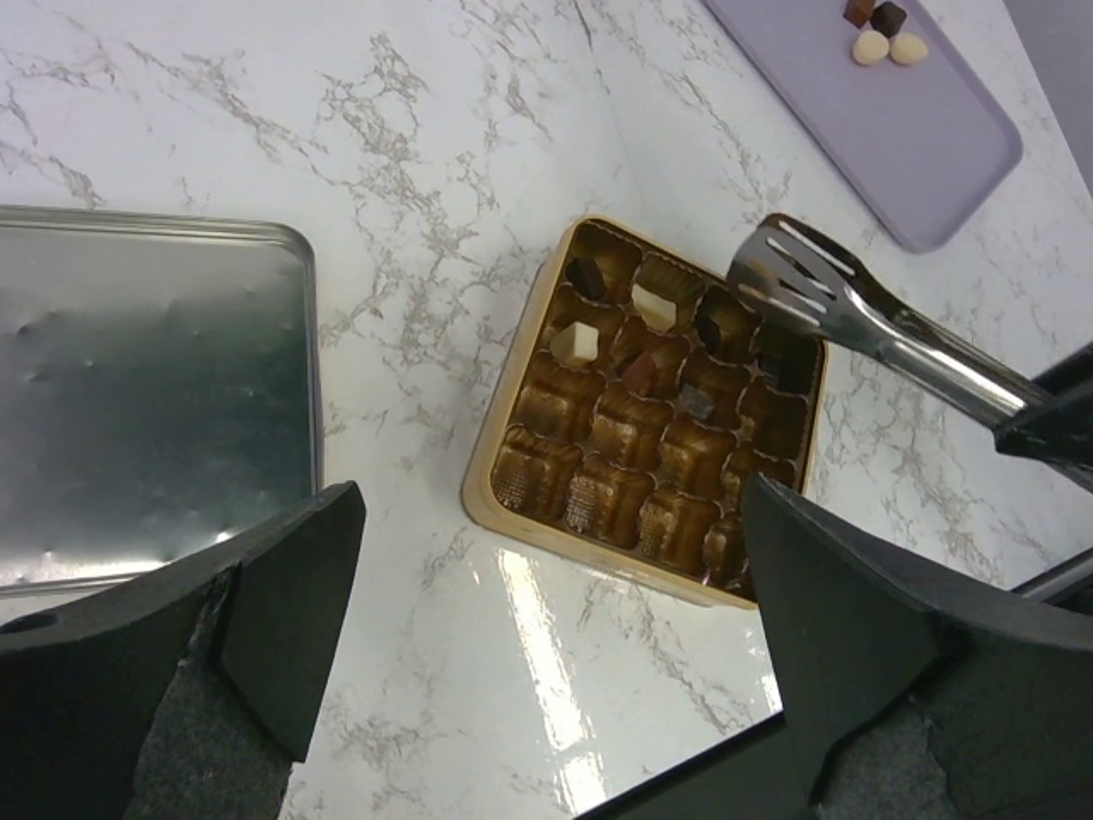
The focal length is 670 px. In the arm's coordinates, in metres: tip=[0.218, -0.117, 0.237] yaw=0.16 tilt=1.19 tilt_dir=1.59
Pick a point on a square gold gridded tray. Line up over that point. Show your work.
Square gold gridded tray: at (590, 470)
Where the gripper would land: (413, 565)
Error right in the image ≈ 0.091 m
Error up in the image ≈ 0.052 m
Image right, in the arm's axes = (cos(yaw), sin(yaw)) = (cos(0.16), sin(0.16)) = (0.987, 0.159)
Image up, in the arm's axes = (-sin(yaw), cos(yaw)) = (-0.159, 0.987)
Move = error right × image right + error up × image up = 0.091 × (0.987, 0.159) + 0.052 × (-0.159, 0.987) = (0.082, 0.066) m
New position = tip + move = (0.218, -0.117) + (0.082, 0.066) = (0.300, -0.051) m
Length of the move = √(0.082² + 0.066²) = 0.105 m
Lined up before the move (within 0.02 m)? 0.105 ≥ 0.02, so no
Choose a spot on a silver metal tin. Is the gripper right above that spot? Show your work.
Silver metal tin: at (161, 417)
Where the gripper would land: (413, 565)
Error right in the image ≈ -0.129 m
Error up in the image ≈ 0.068 m
Image right, in the arm's axes = (cos(yaw), sin(yaw)) = (cos(0.16), sin(0.16)) = (0.987, 0.159)
Image up, in the arm's axes = (-sin(yaw), cos(yaw)) = (-0.159, 0.987)
Move = error right × image right + error up × image up = -0.129 × (0.987, 0.159) + 0.068 × (-0.159, 0.987) = (-0.138, 0.047) m
New position = tip + move = (0.218, -0.117) + (-0.138, 0.047) = (0.080, -0.070) m
Length of the move = √((-0.138)² + 0.047²) = 0.146 m
Lined up (within 0.02 m)? 0.146 ≥ 0.02, so no
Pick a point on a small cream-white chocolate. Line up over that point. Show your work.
Small cream-white chocolate: at (574, 345)
Where the gripper would land: (413, 565)
Error right in the image ≈ 0.076 m
Error up in the image ≈ 0.117 m
Image right, in the arm's axes = (cos(yaw), sin(yaw)) = (cos(0.16), sin(0.16)) = (0.987, 0.159)
Image up, in the arm's axes = (-sin(yaw), cos(yaw)) = (-0.159, 0.987)
Move = error right × image right + error up × image up = 0.076 × (0.987, 0.159) + 0.117 × (-0.159, 0.987) = (0.056, 0.128) m
New position = tip + move = (0.218, -0.117) + (0.056, 0.128) = (0.274, 0.011) m
Length of the move = √(0.056² + 0.128²) = 0.140 m
Lined up before the move (within 0.02 m)? 0.140 ≥ 0.02, so no
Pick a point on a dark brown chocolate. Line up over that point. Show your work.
Dark brown chocolate: at (583, 272)
Where the gripper would land: (413, 565)
Error right in the image ≈ 0.083 m
Error up in the image ≈ 0.166 m
Image right, in the arm's axes = (cos(yaw), sin(yaw)) = (cos(0.16), sin(0.16)) = (0.987, 0.159)
Image up, in the arm's axes = (-sin(yaw), cos(yaw)) = (-0.159, 0.987)
Move = error right × image right + error up × image up = 0.083 × (0.987, 0.159) + 0.166 × (-0.159, 0.987) = (0.056, 0.177) m
New position = tip + move = (0.218, -0.117) + (0.056, 0.177) = (0.274, 0.060) m
Length of the move = √(0.056² + 0.177²) = 0.186 m
Lined up before the move (within 0.02 m)? 0.186 ≥ 0.02, so no
